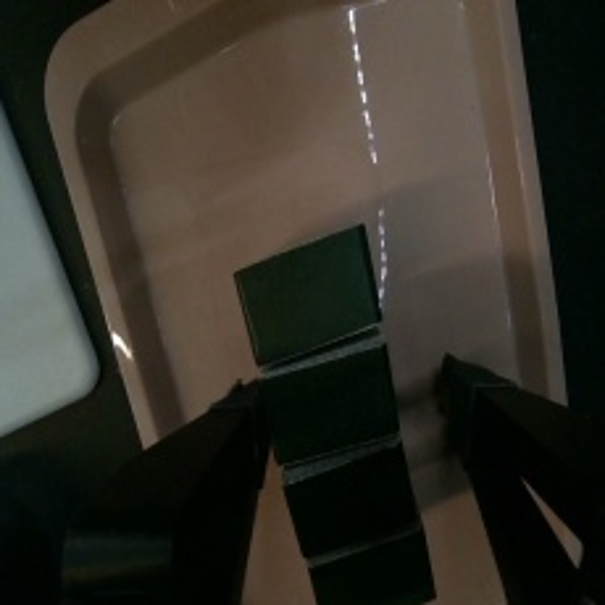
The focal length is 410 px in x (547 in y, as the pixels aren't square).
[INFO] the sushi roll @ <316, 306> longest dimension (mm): 39
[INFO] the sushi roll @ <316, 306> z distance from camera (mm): 122
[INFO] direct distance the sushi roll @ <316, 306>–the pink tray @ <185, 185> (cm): 6.2
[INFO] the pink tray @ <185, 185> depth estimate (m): 0.144
